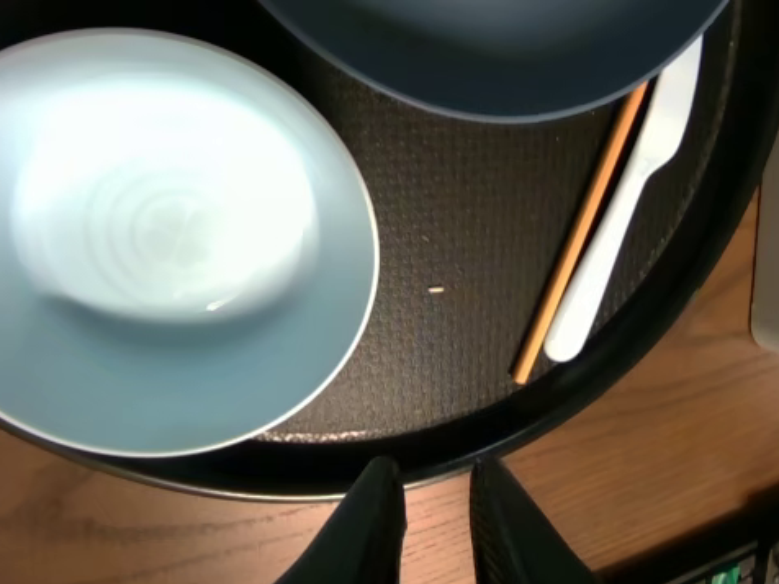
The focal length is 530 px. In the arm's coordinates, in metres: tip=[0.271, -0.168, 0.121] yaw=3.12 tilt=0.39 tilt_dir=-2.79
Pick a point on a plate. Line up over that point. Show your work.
Plate: at (139, 246)
Where the gripper would land: (337, 317)
Offset right in the image ≈ -0.060 m
Offset up in the image ≈ 0.020 m
Image right, in the arm's axes = (cos(yaw), sin(yaw)) = (cos(3.12), sin(3.12)) = (-1.000, 0.022)
Image up, in the arm's axes = (-sin(yaw), cos(yaw)) = (-0.022, -1.000)
Move = offset right * image right + offset up * image up = -0.060 * (-1.000, 0.022) + 0.020 * (-0.022, -1.000) = (0.060, -0.021) m
Target = tip + move = (0.271, -0.168) + (0.060, -0.021) = (0.331, -0.189) m
Length of the move = sqrt(0.060^2 + (-0.021)^2) = 0.064 m
Lined up before moving (within 0.02 m)? 0.064 >= 0.02, so no
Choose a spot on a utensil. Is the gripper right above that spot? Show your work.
Utensil: at (621, 206)
Where the gripper would land: (337, 317)
Offset right in the image ≈ 0.132 m
Offset up in the image ≈ 0.027 m
Image right, in the arm's axes = (cos(yaw), sin(yaw)) = (cos(3.12), sin(3.12)) = (-1.000, 0.022)
Image up, in the arm's axes = (-sin(yaw), cos(yaw)) = (-0.022, -1.000)
Move = offset right * image right + offset up * image up = 0.132 * (-1.000, 0.022) + 0.027 * (-0.022, -1.000) = (-0.133, -0.024) m
Target = tip + move = (0.271, -0.168) + (-0.133, -0.024) = (0.138, -0.192) m
Length of the move = sqrt((-0.133)^2 + (-0.024)^2) = 0.135 m
Lined up (within 0.02 m)? 0.135 >= 0.02, so no
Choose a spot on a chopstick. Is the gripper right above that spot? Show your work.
Chopstick: at (581, 238)
Where the gripper would land: (337, 317)
Offset right in the image ≈ 0.115 m
Offset up in the image ≈ 0.012 m
Image right, in the arm's axes = (cos(yaw), sin(yaw)) = (cos(3.12), sin(3.12)) = (-1.000, 0.022)
Image up, in the arm's axes = (-sin(yaw), cos(yaw)) = (-0.022, -1.000)
Move = offset right * image right + offset up * image up = 0.115 * (-1.000, 0.022) + 0.012 * (-0.022, -1.000) = (-0.115, -0.009) m
Target = tip + move = (0.271, -0.168) + (-0.115, -0.009) = (0.156, -0.177) m
Length of the move = sqrt((-0.115)^2 + (-0.009)^2) = 0.115 m
Lined up (within 0.02 m)? 0.115 >= 0.02, so no
